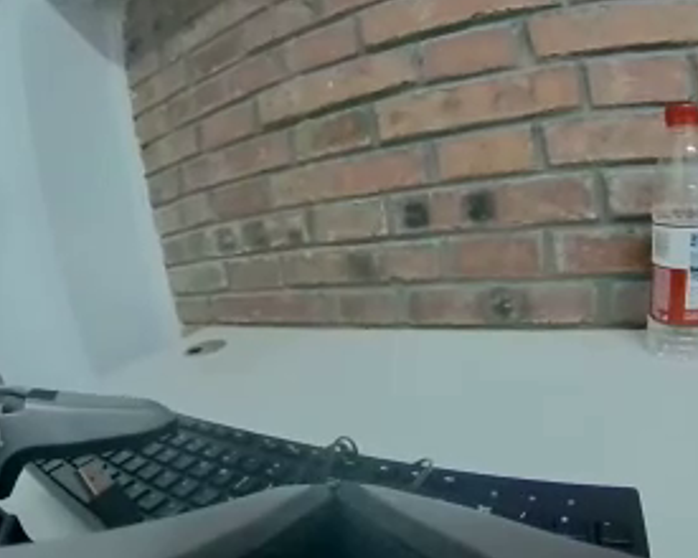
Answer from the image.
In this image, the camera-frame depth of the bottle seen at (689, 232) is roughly 0.275m.
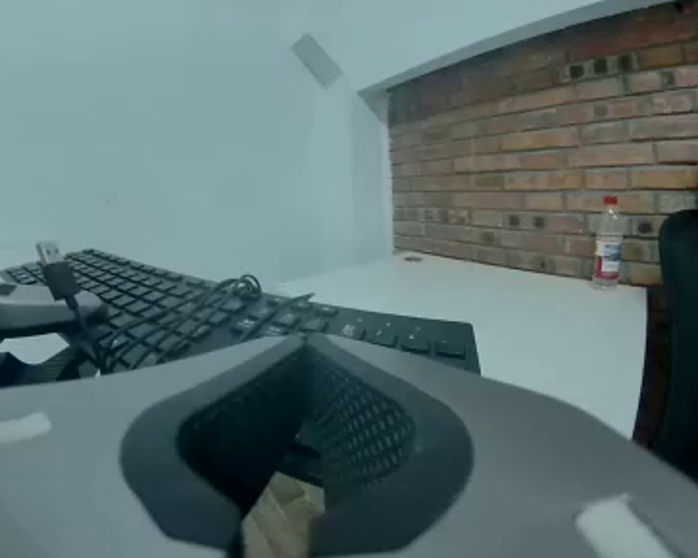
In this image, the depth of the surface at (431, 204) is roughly 1.114m.
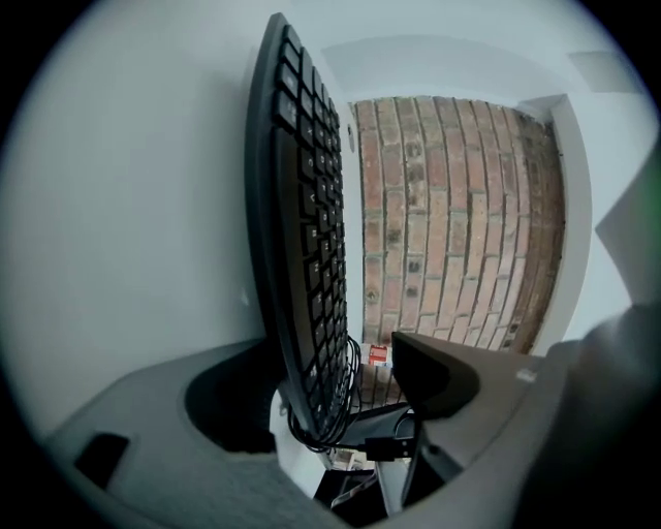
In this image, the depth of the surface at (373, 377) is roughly 0.567m.
